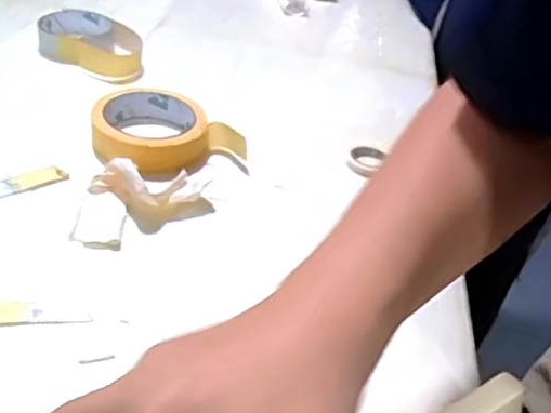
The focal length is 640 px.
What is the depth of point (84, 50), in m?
0.650
